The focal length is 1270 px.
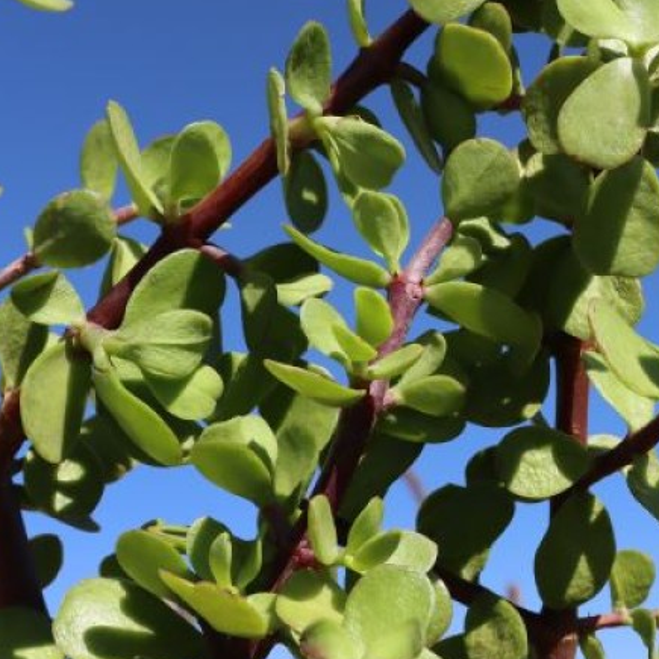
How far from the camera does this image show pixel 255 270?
507mm

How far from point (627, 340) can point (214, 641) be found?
181 mm

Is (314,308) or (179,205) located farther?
(179,205)

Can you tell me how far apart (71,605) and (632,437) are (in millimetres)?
207

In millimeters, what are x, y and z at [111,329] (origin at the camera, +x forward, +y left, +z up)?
(491, 83, 0)

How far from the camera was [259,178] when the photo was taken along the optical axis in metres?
0.49

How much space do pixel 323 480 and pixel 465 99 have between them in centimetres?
16

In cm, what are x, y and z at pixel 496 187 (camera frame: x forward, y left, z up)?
(45, -6, 5)

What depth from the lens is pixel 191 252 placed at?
0.48 m

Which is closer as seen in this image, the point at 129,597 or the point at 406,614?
the point at 406,614

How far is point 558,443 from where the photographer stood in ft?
1.54

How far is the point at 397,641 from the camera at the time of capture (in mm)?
370

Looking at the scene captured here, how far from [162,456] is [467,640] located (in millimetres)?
131

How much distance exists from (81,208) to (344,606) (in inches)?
7.8

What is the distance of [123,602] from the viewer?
0.46 m

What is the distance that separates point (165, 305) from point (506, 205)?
0.44 ft

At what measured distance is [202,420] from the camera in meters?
0.50

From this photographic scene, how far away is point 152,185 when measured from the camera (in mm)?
525

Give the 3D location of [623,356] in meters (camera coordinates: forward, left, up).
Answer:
(0.43, -0.10, -0.01)

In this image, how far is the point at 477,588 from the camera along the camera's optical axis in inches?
19.0

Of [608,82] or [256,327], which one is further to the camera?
[256,327]
